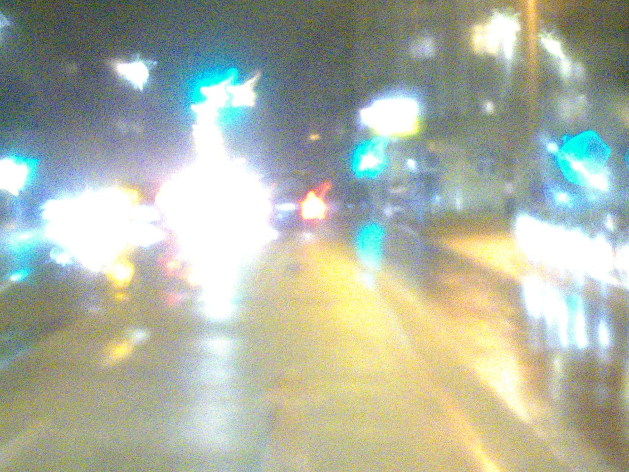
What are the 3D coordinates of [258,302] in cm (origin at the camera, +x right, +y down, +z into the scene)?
(-62, 73, 1735)

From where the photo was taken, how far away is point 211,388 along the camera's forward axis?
1063cm

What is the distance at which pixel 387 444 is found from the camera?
8.56 m

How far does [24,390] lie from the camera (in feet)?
34.6

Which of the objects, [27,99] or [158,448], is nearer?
[158,448]

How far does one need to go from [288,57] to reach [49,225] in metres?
15.2

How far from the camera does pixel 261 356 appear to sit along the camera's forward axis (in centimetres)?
1270

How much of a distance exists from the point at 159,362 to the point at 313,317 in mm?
4026

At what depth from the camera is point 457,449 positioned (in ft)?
27.1

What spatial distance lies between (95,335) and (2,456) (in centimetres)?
575

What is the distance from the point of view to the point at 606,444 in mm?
8485

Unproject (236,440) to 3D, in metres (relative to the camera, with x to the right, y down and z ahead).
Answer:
(-0.43, 1.11, 8.51)

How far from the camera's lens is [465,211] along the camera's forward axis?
189 ft

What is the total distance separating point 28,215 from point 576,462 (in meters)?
60.3

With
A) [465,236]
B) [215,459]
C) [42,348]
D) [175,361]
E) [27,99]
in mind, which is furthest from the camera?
[27,99]

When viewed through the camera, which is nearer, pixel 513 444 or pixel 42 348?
pixel 513 444

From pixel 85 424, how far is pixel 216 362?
10.8 ft

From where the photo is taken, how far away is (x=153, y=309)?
16603 millimetres

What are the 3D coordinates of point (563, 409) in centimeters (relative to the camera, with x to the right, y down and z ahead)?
(155, 107, 969)

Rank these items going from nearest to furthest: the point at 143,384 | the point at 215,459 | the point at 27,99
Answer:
the point at 215,459 → the point at 143,384 → the point at 27,99

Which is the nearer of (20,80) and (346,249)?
(346,249)

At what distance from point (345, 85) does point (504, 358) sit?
5222 centimetres

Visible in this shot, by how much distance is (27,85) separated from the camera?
66.5 meters
